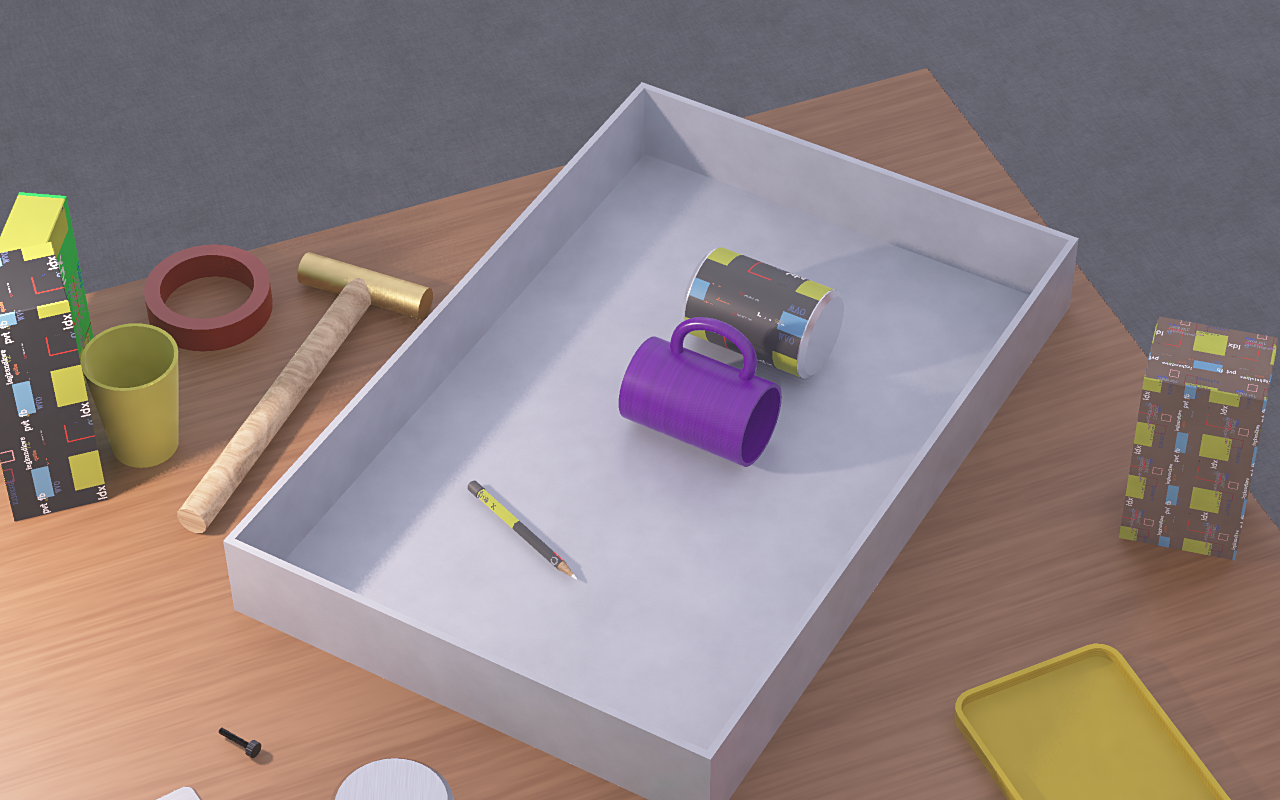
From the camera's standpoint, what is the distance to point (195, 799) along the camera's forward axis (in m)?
2.03

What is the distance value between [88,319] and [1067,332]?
780 mm

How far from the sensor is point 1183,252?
338.8 cm

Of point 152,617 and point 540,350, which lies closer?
point 152,617

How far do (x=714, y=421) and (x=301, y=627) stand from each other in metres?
0.35

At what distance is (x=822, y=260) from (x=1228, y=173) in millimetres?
1200

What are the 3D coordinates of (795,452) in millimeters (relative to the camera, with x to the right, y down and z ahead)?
(120, 40, 2273)

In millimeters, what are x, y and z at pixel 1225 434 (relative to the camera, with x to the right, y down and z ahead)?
(419, 25, 2107)

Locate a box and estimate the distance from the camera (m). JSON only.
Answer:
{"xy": [1197, 437], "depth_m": 2.117}

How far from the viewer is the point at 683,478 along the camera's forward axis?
2.25 m

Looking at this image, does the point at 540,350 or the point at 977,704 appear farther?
the point at 540,350

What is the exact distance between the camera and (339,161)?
3516 millimetres

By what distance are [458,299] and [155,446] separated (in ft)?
0.85

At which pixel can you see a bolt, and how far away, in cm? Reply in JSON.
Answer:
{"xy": [249, 747], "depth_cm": 206.3}

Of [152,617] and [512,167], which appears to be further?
[512,167]

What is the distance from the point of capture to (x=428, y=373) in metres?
2.30

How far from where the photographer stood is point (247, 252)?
241.0 cm

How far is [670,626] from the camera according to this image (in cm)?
214.9

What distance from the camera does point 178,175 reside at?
137.80 inches
